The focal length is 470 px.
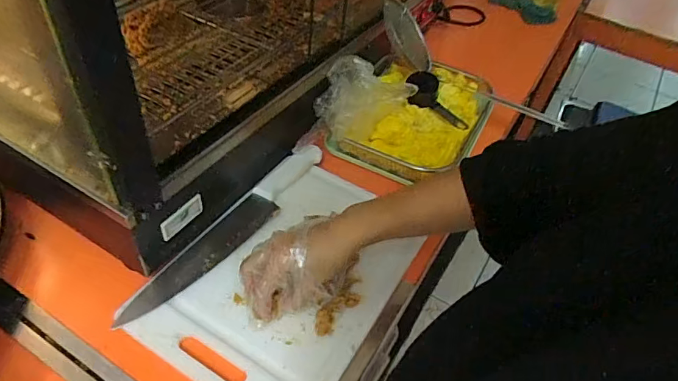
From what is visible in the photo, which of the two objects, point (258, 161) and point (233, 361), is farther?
point (258, 161)

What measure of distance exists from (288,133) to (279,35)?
181mm

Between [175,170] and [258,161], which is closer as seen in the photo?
[175,170]

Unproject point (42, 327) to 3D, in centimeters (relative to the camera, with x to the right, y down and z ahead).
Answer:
(-32.5, 15.0, 50.1)

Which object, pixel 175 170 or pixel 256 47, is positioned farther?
pixel 256 47

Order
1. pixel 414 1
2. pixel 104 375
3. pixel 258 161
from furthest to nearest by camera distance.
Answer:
1. pixel 414 1
2. pixel 258 161
3. pixel 104 375

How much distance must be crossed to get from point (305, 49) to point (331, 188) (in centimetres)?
22.6

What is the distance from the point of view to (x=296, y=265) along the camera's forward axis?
490mm

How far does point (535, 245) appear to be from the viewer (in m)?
0.507

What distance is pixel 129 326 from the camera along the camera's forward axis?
19.87 inches

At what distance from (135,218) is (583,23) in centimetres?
127.9

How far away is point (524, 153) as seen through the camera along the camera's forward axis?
48.7 cm

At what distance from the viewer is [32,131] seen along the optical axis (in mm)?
504

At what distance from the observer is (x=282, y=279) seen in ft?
1.648

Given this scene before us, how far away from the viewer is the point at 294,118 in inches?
27.24

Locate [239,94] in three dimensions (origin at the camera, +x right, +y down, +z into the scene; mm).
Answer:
(-136, -130, 635)

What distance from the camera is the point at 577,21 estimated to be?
1269mm

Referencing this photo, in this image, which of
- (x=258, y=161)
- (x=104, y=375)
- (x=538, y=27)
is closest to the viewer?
(x=104, y=375)

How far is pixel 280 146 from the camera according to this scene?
687mm

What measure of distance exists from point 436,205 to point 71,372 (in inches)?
16.42

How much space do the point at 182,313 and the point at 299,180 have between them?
0.849ft

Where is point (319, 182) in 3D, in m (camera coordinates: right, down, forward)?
(-0.030, -0.012, 0.702)

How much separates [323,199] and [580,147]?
341 mm
